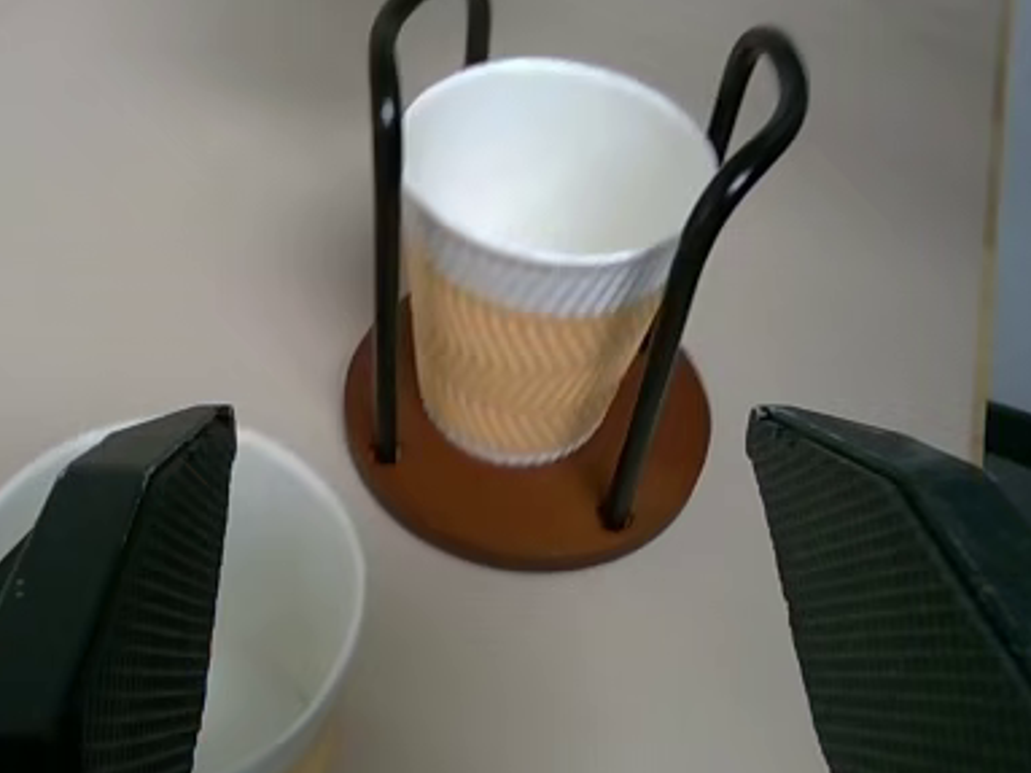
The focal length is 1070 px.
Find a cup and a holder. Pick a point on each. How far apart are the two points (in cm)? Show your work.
Cup: pixel (555, 179), depth ≈ 26.9 cm
Holder: pixel (569, 515), depth ≈ 28.3 cm
Offset across the image ≈ 8.8 cm
Depth offset = 28.3 − 26.9 = 1.4 cm
Total distance = √(offset across the image² + depth offset²) = √(8.8² + 1.4²) = 8.9 cm
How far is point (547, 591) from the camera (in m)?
0.278
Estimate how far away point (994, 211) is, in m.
0.367
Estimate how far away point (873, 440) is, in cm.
8.7
